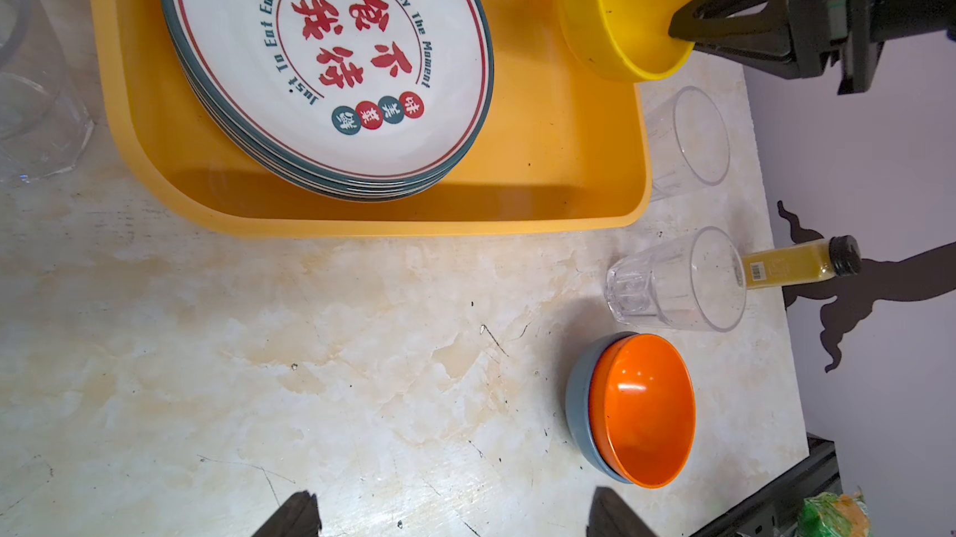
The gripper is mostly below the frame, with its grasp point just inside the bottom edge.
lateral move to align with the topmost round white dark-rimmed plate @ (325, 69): left by 8 centimetres
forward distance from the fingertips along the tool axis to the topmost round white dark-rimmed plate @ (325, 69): 21 centimetres
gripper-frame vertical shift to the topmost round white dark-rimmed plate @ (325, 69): up by 10 centimetres
